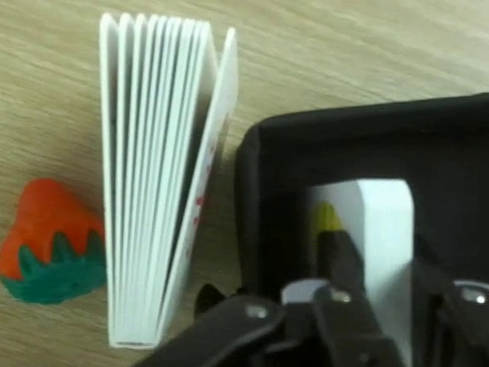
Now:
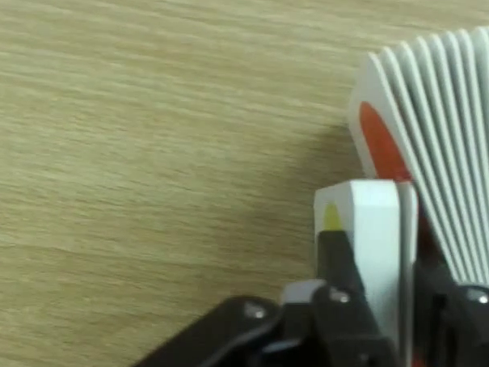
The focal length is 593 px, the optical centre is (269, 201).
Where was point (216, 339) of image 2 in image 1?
on the gripper
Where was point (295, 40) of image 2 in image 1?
[91, 3]
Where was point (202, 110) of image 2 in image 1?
out of view
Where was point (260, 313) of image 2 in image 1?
on the gripper
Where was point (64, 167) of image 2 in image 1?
out of view
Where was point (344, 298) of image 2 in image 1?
on the gripper
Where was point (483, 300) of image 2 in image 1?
on the gripper
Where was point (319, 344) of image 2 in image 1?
on the gripper
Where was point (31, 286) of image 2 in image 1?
out of view
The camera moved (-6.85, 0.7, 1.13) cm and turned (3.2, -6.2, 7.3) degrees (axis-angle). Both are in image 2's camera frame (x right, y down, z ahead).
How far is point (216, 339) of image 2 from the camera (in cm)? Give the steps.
Same point in image 1: it moves with the camera, so can't triangulate
Depth ≈ 11.0 cm
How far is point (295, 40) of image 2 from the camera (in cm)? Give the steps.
Same point in image 1: (91, 3)
Lens distortion: small
With the camera's turn undone = (91, 3) rotated by (-3.2, 6.2, -7.3) degrees = (141, 63)
Parallax in x = 141 - 295 = -154 px
Pixels from centre = 141 - 269 = -128 px
Depth = (focal length * move right - pixels from centre * move ahead) / parallax = (593 * (-6.85) - (-128) * 1.13) / (-154) = (-4062.05 - (-144.64)) / (-154) = -3917.41 / (-154) = 25.4 cm
